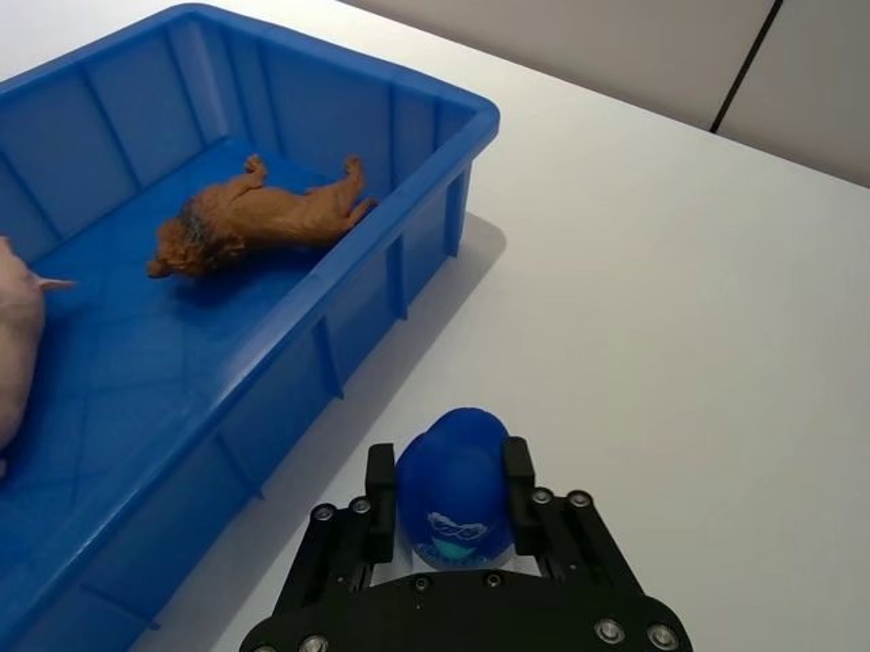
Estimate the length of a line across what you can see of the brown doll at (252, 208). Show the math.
Physical size: about 9.2 cm
Edges: (158, 230), (364, 183)
Size in pixels = sqrt((364 - 158)^2 + (230 - 183)^2) = 211 px
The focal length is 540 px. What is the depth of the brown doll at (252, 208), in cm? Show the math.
Depth = focal length * physical size / size in pixels = 540 * 9.2 / 211 = 23.5 cm
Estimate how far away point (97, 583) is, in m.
0.127
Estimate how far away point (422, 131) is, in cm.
23.7
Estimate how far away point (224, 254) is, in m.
0.224
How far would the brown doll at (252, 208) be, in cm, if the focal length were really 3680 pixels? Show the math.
Depth = focal length * physical size / size in pixels = 3680 * 9.2 / 211 = 160.5 cm
